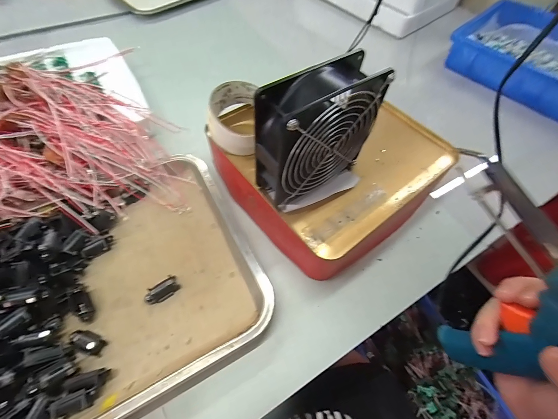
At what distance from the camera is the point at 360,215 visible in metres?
0.285

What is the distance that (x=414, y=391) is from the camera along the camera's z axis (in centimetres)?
65.5

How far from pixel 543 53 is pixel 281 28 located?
1.801 ft

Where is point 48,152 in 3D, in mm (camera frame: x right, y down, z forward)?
(-265, -66, 309)

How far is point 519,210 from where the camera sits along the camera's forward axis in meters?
0.185

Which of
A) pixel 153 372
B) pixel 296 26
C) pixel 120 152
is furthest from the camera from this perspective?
pixel 296 26

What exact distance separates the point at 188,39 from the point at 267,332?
24.88 inches

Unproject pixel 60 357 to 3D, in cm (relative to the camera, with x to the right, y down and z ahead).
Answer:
(-20.1, 13.7, 24.8)

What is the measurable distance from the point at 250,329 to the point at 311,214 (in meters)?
0.130

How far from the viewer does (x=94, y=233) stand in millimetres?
304

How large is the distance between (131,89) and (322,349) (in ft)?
1.481

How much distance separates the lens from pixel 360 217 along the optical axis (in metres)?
0.283

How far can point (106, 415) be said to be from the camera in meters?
0.228

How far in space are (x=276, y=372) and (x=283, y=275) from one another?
0.313 ft

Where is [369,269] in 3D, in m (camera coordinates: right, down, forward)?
(0.107, 0.072, 0.320)

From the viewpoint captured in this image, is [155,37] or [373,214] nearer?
[373,214]

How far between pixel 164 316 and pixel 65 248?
0.414 feet

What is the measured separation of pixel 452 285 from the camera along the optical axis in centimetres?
72.1

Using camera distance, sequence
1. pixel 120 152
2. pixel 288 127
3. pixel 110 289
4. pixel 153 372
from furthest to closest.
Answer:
1. pixel 120 152
2. pixel 110 289
3. pixel 153 372
4. pixel 288 127

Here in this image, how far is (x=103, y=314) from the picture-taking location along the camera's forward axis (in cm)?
27.9

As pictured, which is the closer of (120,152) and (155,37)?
(120,152)

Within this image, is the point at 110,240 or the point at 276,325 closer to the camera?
the point at 276,325

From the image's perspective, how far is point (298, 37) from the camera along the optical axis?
0.684 meters
